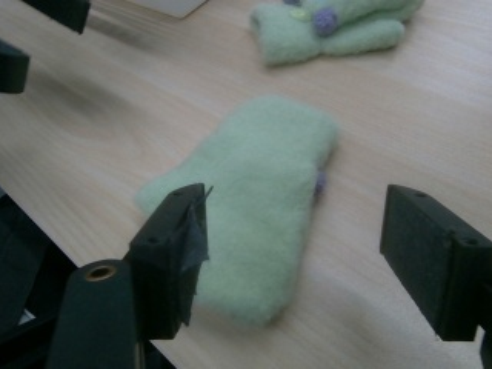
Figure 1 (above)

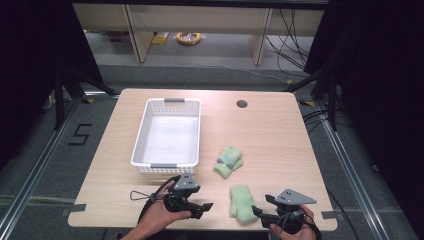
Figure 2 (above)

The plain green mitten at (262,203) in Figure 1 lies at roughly 5.4 inches from the camera.
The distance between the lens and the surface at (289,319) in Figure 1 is 5.3 inches.
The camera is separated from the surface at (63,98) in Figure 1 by 9.5 inches.
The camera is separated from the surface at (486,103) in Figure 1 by 6.9 inches.
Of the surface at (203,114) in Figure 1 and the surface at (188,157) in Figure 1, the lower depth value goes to the surface at (188,157) in Figure 1.
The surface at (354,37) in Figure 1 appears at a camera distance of 8.1 inches.
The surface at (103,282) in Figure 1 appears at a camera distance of 2.5 inches.
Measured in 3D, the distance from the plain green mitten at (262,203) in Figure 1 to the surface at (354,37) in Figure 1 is 5.4 inches.
